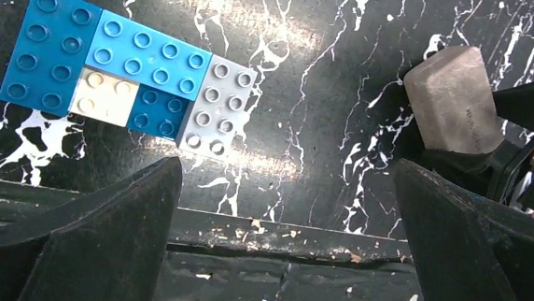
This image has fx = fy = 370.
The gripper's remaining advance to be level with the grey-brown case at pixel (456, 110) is 13.3 cm.
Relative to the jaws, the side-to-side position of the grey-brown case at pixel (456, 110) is 14.5 cm right.
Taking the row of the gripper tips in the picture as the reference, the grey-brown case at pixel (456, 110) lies above it.
